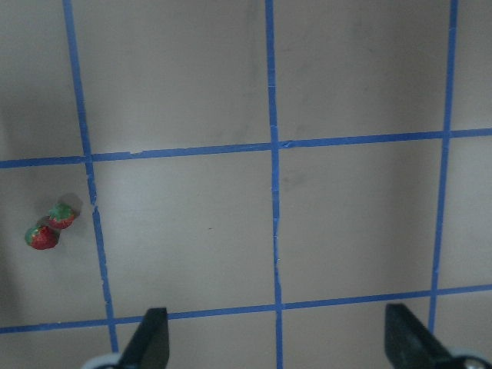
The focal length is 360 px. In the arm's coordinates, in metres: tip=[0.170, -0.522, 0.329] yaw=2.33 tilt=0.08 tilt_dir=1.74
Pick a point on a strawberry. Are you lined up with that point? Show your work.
Strawberry: pixel (41, 237)
Spot straight below the gripper: (241, 192)
Error right in the image ≈ -0.258 m
Error up in the image ≈ -0.045 m
Image right, in the arm's axes = (cos(yaw), sin(yaw)) = (cos(2.33), sin(2.33)) = (-0.688, 0.725)
Image up, in the arm's axes = (-sin(yaw), cos(yaw)) = (-0.725, -0.688)
Move = error right × image right + error up × image up = -0.258 × (-0.688, 0.725) + (-0.045) × (-0.725, -0.688) = (0.210, -0.156) m
Target = tip + move = (0.170, -0.522) + (0.210, -0.156) = (0.380, -0.678) m
Length of the move = √(0.210² + (-0.156)²) = 0.262 m
Lined up (within 0.02 m)? 0.262 ≥ 0.02, so no
